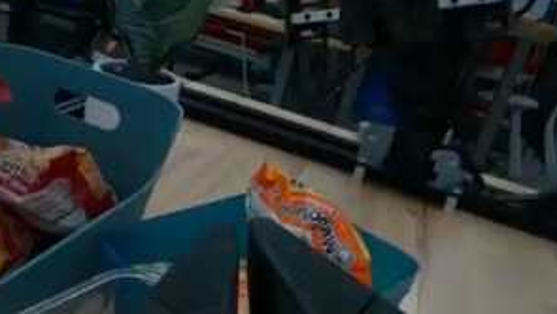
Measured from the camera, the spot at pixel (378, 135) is 770 mm away.
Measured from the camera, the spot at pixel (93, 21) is 2478 mm away.
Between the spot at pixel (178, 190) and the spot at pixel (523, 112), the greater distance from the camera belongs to the spot at pixel (523, 112).
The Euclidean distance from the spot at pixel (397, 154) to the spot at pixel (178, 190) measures 293 mm.
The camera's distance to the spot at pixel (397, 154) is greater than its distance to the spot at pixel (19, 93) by 280 mm.
